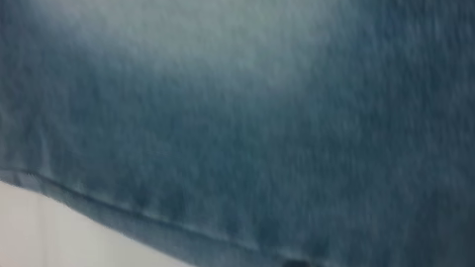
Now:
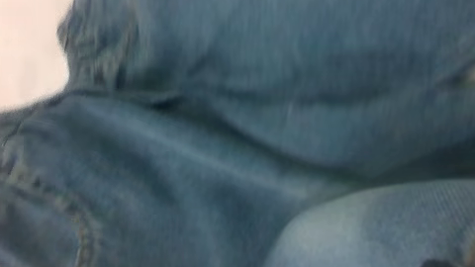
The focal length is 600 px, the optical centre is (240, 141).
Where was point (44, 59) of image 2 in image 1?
out of view
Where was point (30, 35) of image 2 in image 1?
out of view
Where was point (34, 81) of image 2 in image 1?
out of view
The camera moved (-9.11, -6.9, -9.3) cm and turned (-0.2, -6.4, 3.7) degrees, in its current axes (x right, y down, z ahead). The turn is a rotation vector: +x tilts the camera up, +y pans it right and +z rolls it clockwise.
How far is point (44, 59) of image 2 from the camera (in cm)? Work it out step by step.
In image 1: out of view, so can't triangulate
Depth by eye: about 61.0 cm
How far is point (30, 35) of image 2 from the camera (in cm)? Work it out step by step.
In image 1: out of view, so can't triangulate
Depth by eye: about 61.8 cm
